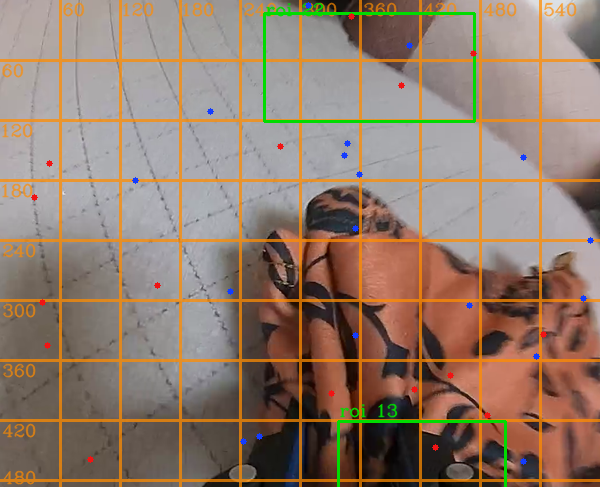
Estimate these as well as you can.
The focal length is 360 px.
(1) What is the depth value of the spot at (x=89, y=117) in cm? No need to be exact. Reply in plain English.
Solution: I'd estimate 19 centimetres.
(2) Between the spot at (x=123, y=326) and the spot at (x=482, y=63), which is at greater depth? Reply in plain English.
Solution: That would be the spot at (x=482, y=63).
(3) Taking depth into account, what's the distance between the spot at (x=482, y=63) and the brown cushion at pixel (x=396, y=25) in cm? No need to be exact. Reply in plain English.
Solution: About 13 centimetres, straight-line.
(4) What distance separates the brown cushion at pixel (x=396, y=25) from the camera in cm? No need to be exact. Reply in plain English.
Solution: Somewhere near 38 centimetres.
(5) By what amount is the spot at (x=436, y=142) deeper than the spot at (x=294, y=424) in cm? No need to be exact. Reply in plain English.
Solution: It's 24 centimetres farther away.
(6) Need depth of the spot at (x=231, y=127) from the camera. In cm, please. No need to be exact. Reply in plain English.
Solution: The spot at (x=231, y=127) sits about 23 centimetres away.
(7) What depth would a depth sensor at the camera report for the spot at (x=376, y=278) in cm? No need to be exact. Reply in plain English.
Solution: I'd say 12 centimetres.
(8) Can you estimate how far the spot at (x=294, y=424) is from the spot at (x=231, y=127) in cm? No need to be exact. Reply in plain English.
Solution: They're about 19 centimetres apart.
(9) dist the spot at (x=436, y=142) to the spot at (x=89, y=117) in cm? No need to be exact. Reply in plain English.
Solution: They're about 31 centimetres apart.
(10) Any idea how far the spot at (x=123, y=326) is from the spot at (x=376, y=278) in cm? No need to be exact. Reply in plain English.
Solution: approx 11 centimetres
